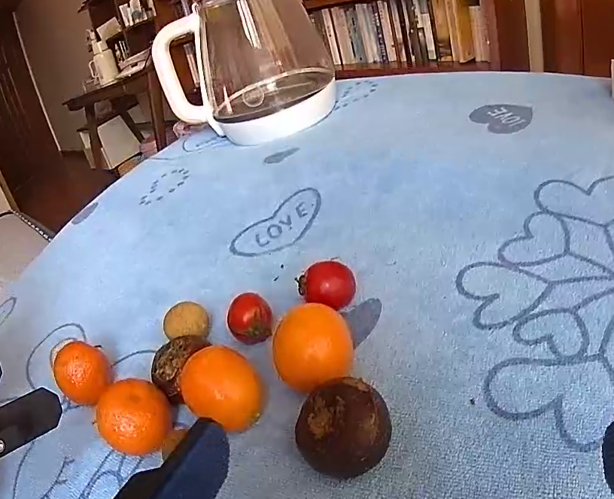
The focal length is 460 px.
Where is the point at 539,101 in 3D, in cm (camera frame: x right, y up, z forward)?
(23.1, 16.0, 41.8)

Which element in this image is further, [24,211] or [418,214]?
[24,211]

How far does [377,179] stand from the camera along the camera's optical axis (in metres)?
0.36

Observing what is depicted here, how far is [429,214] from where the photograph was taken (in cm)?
30.4

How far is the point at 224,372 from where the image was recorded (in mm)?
202

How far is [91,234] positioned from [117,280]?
0.11 metres

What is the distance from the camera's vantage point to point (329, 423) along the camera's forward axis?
170 mm

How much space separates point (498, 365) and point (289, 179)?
262 millimetres

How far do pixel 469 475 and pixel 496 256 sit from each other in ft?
0.45

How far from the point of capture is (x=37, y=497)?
0.20 metres

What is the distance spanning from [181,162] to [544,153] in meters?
0.39

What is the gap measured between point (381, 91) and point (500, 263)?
1.187 feet

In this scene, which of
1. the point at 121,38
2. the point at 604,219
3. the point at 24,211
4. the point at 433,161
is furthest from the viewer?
the point at 24,211

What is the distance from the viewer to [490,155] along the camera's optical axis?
347 mm

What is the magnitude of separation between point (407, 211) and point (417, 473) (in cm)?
19.3

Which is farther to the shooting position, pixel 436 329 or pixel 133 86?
pixel 133 86

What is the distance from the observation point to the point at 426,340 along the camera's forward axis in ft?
0.72

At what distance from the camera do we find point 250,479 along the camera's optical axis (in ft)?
0.60

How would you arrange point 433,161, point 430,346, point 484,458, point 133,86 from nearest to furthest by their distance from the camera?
point 484,458
point 430,346
point 433,161
point 133,86

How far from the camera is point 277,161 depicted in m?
0.45

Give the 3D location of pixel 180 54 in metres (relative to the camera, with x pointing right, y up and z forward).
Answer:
(-0.666, 0.958, 2.104)

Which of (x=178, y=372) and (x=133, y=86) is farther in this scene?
(x=133, y=86)

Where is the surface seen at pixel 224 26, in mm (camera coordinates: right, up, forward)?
(-103, 249, 475)
